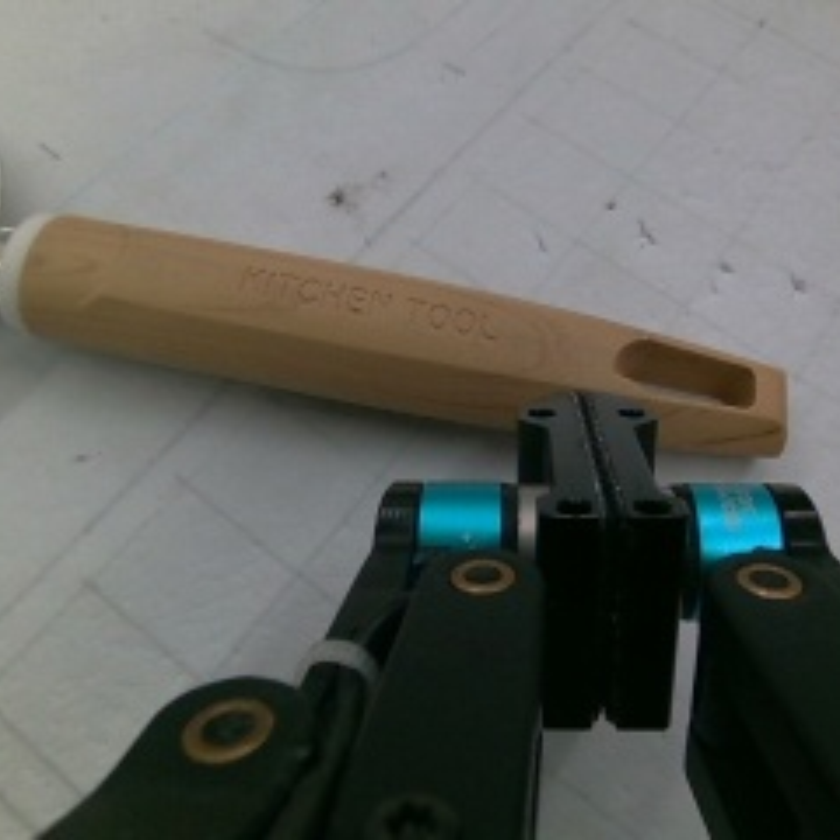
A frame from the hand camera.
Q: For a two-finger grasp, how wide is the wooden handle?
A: 0.020 m
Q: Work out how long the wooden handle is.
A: 0.121 m
